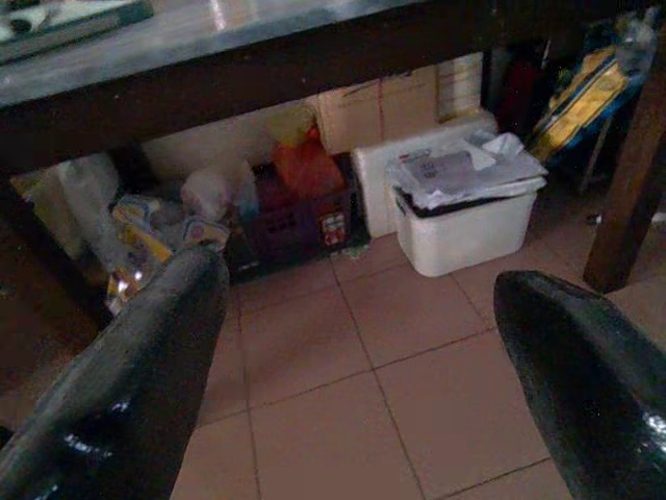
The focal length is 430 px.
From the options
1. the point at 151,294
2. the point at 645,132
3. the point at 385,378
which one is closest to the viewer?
the point at 151,294

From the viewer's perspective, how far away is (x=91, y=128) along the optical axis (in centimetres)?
47.1

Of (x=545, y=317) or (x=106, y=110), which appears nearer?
(x=545, y=317)

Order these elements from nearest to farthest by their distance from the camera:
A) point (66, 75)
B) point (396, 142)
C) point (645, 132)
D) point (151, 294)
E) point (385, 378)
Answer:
point (151, 294) → point (66, 75) → point (645, 132) → point (385, 378) → point (396, 142)

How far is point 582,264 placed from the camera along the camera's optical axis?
3.360ft

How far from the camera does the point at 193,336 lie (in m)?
0.077

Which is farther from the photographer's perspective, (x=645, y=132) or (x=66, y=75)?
(x=645, y=132)

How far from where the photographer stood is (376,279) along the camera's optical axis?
109.8 centimetres

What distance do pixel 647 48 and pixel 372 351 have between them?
874mm

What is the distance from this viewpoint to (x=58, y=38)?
48.2 cm

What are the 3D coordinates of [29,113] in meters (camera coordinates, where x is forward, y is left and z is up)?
(0.444, 0.325, 0.146)

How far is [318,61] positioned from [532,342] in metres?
0.463

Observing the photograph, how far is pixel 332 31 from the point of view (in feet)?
1.516

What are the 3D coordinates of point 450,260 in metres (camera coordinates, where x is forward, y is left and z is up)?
(1.036, -0.281, -0.025)

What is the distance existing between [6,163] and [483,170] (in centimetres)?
84.9

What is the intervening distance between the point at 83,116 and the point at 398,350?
28.70 inches

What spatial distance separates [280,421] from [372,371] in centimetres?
21.6

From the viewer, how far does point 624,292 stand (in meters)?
0.943

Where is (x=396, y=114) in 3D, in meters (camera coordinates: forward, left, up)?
(1.022, -0.149, 0.332)

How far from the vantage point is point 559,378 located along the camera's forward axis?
77mm

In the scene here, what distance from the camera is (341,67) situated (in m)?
0.492

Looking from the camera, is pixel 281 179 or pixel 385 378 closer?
pixel 385 378

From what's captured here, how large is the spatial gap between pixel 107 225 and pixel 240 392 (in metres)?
0.503
